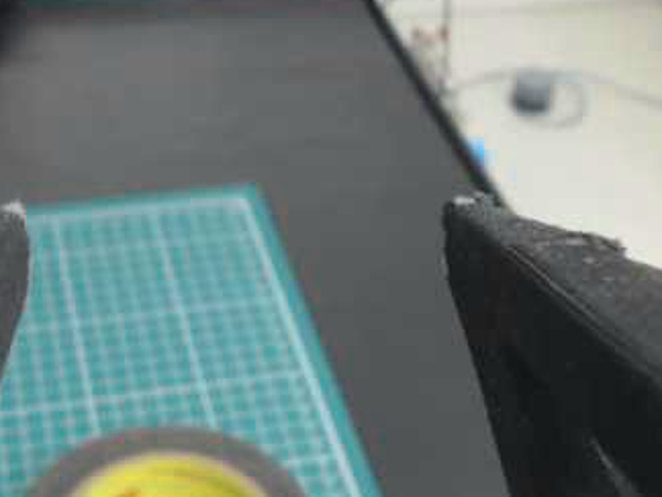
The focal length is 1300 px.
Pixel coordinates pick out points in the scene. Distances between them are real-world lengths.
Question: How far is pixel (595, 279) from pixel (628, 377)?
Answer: approximately 0.8 inches

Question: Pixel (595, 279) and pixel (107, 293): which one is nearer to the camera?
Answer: pixel (595, 279)

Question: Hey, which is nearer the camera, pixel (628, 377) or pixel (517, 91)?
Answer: pixel (628, 377)

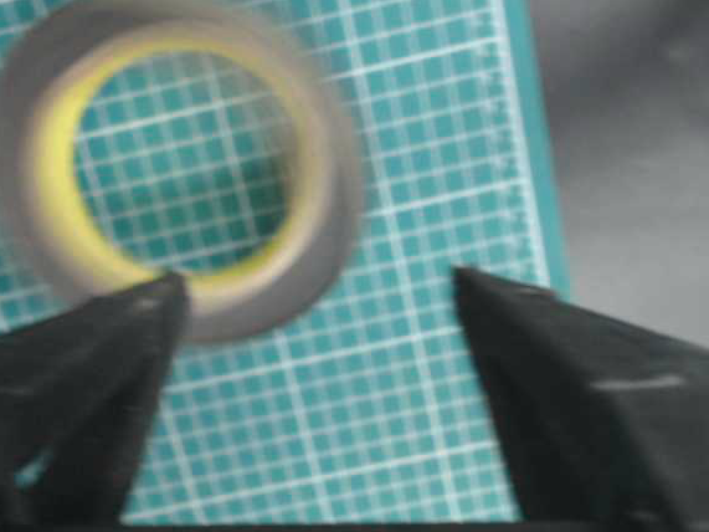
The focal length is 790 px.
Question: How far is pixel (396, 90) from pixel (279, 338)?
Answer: approximately 4.0 inches

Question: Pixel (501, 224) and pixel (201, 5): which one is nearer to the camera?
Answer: pixel (201, 5)

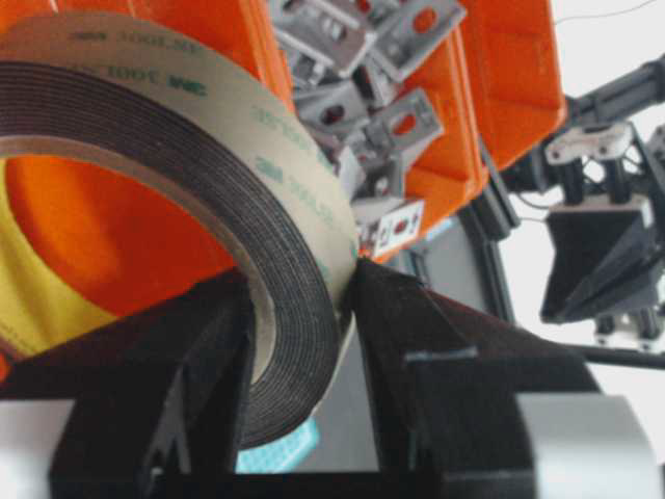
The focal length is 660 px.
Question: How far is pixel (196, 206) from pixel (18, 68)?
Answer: approximately 1.6 inches

